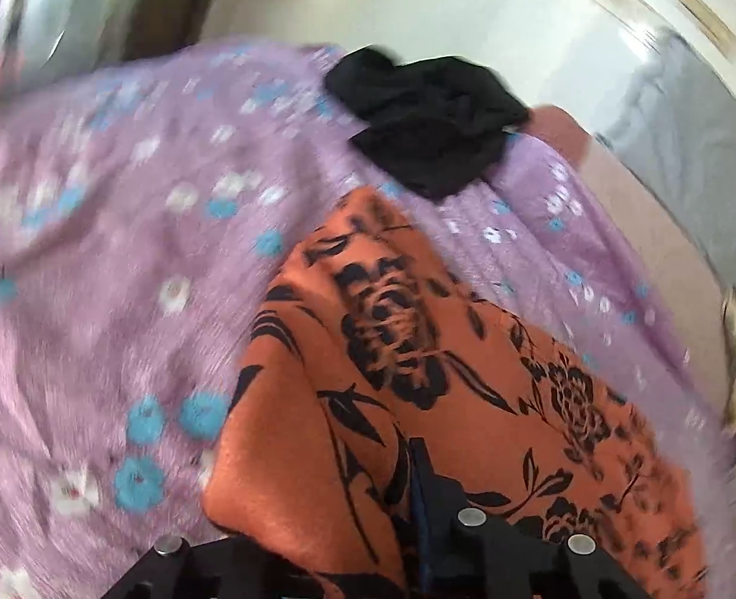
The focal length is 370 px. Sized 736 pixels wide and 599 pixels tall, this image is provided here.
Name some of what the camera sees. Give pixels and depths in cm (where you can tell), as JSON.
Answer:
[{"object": "black garment", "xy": [430, 118], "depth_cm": 39.9}, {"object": "lilac sheet", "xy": [45, 302]}, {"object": "orange cloth", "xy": [430, 373], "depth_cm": 15.9}]

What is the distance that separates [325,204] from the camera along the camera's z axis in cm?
27.7

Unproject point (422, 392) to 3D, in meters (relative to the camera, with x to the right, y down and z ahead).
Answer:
(0.023, 0.039, 0.151)

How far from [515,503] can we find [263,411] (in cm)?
12.4

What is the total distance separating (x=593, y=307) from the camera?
41.7 centimetres

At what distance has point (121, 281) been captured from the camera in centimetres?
15.2

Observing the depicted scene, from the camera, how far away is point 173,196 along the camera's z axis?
0.21m

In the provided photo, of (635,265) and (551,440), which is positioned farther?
(635,265)

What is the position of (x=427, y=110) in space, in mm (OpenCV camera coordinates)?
(71, -234, 400)

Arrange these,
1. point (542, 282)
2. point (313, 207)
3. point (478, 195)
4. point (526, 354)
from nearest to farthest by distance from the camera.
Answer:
point (526, 354) → point (313, 207) → point (542, 282) → point (478, 195)

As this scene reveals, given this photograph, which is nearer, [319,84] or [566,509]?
[566,509]

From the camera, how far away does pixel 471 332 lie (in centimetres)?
19.9

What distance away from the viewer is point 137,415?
0.376 ft

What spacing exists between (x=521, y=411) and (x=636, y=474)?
0.475 feet

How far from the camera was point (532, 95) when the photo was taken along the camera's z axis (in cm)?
64.3

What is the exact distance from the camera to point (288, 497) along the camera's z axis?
0.07 m

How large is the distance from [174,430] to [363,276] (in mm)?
106

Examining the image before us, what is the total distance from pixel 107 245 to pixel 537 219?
50.9cm
